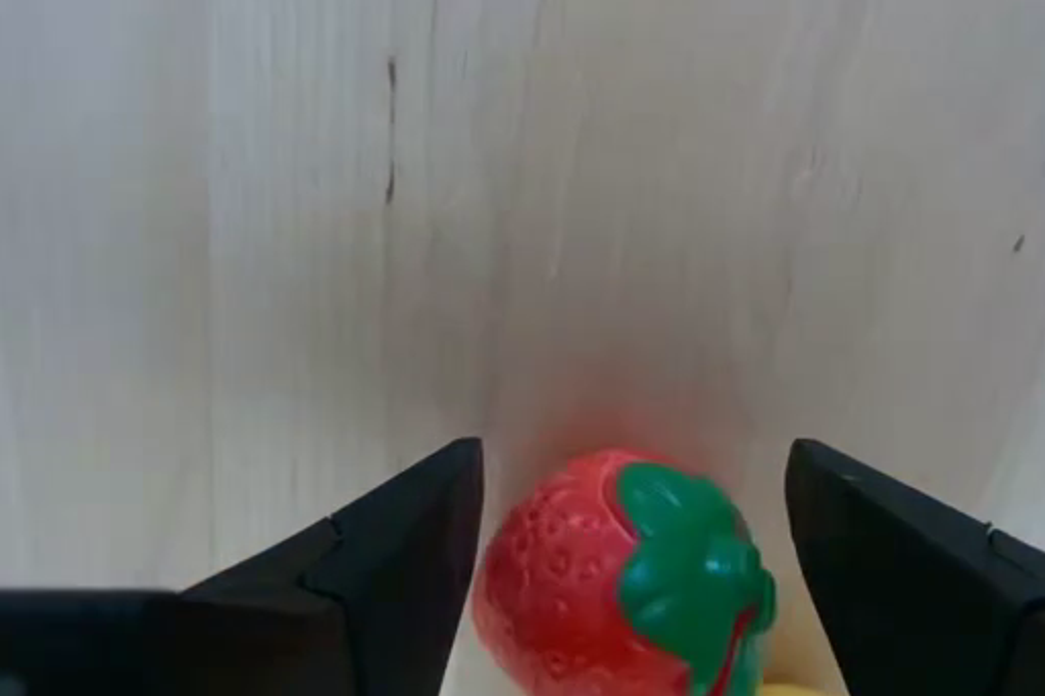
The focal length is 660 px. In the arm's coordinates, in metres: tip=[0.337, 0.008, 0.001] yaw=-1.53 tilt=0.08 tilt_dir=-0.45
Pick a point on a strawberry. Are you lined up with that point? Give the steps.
Strawberry: pixel (623, 597)
Spot straight below the gripper: (634, 470)
Offset right in the picture ≈ -0.004 m
Offset up in the picture ≈ -0.008 m
Picture right, in the arm's axes = (cos(yaw), sin(yaw)) = (cos(-1.53), sin(-1.53)) = (0.041, -0.999)
Picture up, in the arm's axes = (-sin(yaw), cos(yaw)) = (0.999, 0.041)
Move = offset right * picture right + offset up * picture up = -0.004 * (0.041, -0.999) + (-0.008) * (0.999, 0.041) = (-0.008, 0.004) m
Goal = tip + move = (0.337, 0.008) + (-0.008, 0.004) = (0.329, 0.012) m
Distance to move = sqrt((-0.008)^2 + 0.004^2) = 0.009 m
Lined up (within 0.02 m)? 0.009 < 0.02, so yes
